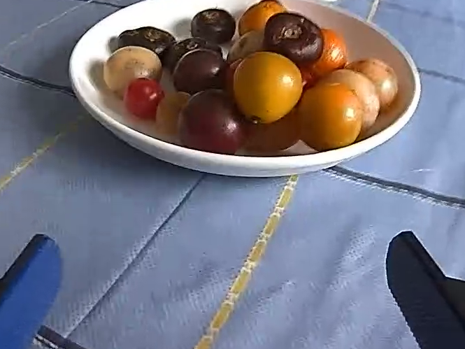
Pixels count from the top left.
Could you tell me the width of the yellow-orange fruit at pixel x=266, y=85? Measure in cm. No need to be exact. 4 cm
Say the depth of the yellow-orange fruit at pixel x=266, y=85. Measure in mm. 222 mm
